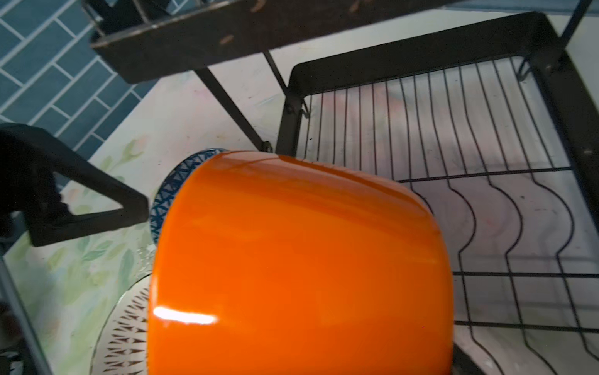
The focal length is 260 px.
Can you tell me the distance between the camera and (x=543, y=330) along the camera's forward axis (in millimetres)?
195

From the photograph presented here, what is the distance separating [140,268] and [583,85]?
1.729 ft

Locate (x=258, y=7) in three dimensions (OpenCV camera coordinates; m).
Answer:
(-0.012, -0.051, 0.080)

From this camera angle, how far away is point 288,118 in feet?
1.071

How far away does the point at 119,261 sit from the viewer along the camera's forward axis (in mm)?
400

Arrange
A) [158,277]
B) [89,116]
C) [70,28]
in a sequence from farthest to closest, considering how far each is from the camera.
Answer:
[89,116]
[70,28]
[158,277]

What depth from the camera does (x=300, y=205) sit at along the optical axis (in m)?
0.061

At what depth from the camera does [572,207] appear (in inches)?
8.85

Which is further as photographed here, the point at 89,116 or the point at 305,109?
the point at 89,116

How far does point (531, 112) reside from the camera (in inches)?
10.41

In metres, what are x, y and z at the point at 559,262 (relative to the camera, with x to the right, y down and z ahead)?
(0.218, 0.058, 0.209)

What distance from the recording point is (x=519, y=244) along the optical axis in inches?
8.83

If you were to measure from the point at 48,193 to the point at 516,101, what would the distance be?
1.375ft

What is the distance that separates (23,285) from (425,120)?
0.670 m

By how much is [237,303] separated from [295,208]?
2.2 cm

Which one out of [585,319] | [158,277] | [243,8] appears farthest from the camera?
[585,319]

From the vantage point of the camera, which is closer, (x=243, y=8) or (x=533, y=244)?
(x=243, y=8)

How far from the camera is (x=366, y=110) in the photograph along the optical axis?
1.158 ft

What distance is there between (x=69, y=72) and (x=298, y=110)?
1.684ft

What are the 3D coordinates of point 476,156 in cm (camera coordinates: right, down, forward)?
(18.9, -3.1, 27.2)

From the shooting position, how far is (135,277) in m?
0.375

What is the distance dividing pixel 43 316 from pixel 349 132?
1.697 feet
